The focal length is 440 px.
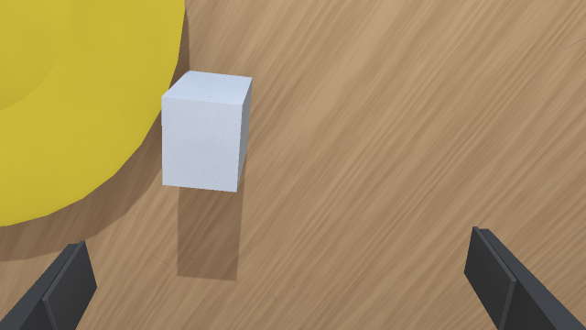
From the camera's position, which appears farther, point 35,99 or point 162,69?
point 35,99

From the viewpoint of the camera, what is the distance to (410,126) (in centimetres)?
22.8

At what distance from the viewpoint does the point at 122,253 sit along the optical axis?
0.261 meters

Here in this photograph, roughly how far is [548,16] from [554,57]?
0.020m

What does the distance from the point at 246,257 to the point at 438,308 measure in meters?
0.125

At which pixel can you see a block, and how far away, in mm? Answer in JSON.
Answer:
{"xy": [205, 130], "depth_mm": 178}

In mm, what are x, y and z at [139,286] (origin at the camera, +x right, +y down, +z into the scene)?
(-94, 74, 271)

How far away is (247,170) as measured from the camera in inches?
9.39

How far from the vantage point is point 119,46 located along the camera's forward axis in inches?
7.86

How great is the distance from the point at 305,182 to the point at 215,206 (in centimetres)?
5.2

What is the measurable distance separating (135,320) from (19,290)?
72mm

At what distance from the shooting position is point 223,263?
26.4 cm

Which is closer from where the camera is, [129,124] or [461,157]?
[129,124]

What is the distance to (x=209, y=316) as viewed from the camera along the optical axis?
0.920 ft

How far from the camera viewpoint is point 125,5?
0.192 metres

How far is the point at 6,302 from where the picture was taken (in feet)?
0.905

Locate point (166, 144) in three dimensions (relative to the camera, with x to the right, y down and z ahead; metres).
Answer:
(-0.052, -0.008, 0.181)
